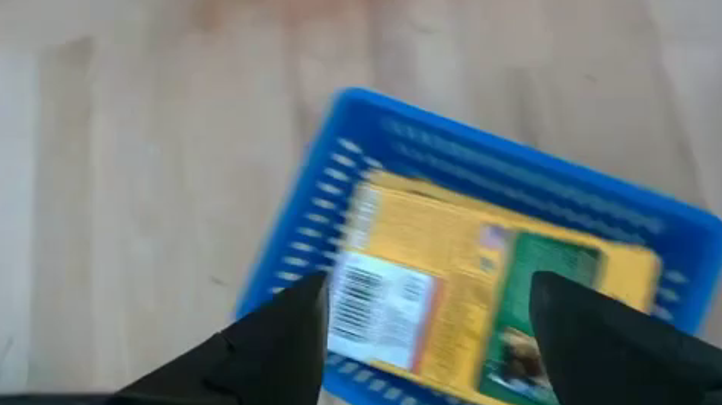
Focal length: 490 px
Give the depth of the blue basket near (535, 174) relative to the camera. about 180 millimeters
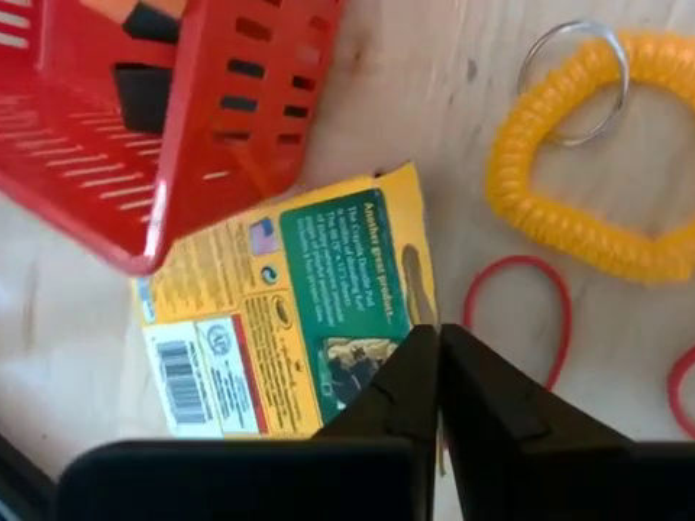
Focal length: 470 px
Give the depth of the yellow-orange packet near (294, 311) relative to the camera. about 139 millimeters
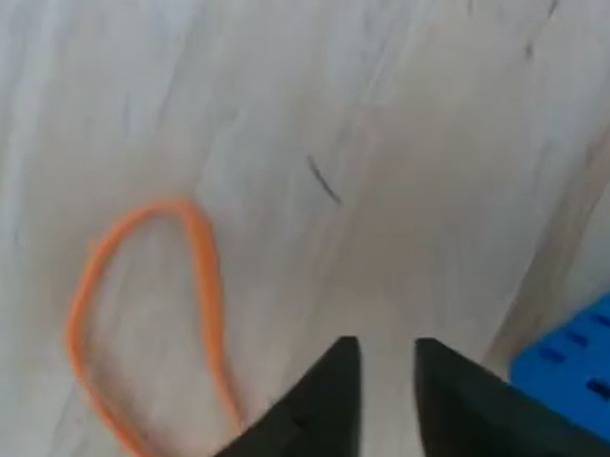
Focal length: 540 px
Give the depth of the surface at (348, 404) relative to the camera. about 74 millimeters
